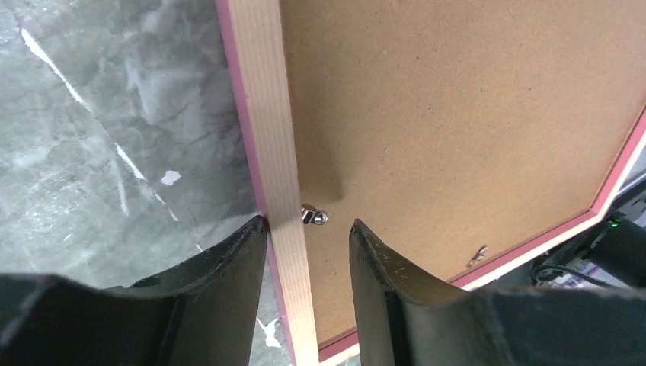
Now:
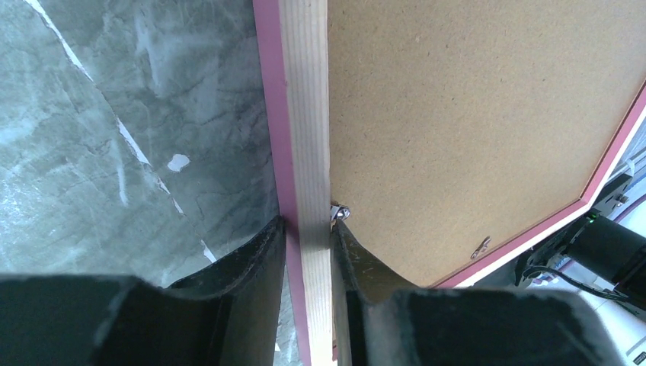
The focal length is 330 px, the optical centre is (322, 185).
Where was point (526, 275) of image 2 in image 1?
[543, 280]
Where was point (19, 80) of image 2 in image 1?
[34, 116]
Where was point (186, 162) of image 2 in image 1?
[177, 177]
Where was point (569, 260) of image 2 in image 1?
[594, 265]
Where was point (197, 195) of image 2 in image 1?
[190, 205]
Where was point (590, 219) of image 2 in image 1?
[613, 223]
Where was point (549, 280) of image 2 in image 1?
[573, 285]
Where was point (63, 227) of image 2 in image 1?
[75, 234]
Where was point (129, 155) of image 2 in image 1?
[127, 172]
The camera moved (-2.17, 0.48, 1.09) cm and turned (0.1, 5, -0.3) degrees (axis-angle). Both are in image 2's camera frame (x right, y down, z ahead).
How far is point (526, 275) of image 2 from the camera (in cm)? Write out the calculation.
In image 1: (543, 280)
Lens distortion: small
Corrected for the turn = (543, 280) rotated by (-0.1, -5, 0.3) degrees = (503, 277)
Shift in x = 503 - 526 = -23 px
Pixels from centre = 503 - 322 = 181 px
Depth = (focal length × move right - pixels from centre × move ahead) / shift = (330 × (-2.17) - 181 × 1.09) / (-23) = (-716.1 - 197.29) / (-23) = -913.39 / (-23) = 39.7 cm
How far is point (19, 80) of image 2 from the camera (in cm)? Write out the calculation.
In image 1: (34, 116)
Lens distortion: small
Corrected for the turn = (34, 116) rotated by (-0.1, -5, 0.3) degrees = (-21, 109)
Shift in x = -21 - 19 = -40 px
Pixels from centre = -21 - 322 = -343 px
Depth = (focal length × move right - pixels from centre × move ahead) / shift = (330 × (-2.17) - (-343) × 1.09) / (-40) = (-716.1 - (-373.87)) / (-40) = -342.23 / (-40) = 8.6 cm
